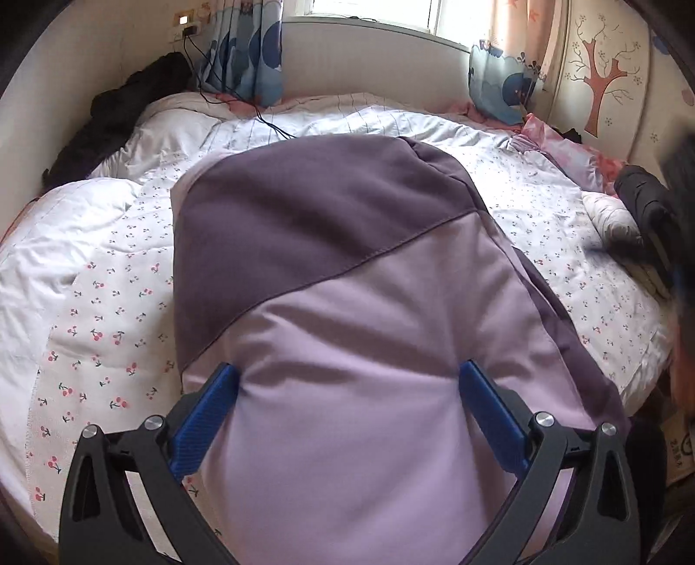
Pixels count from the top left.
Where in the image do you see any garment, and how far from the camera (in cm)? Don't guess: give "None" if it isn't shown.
330,270, 13 centimeters
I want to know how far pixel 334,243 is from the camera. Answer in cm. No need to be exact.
14
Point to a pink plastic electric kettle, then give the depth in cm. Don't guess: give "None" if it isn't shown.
None
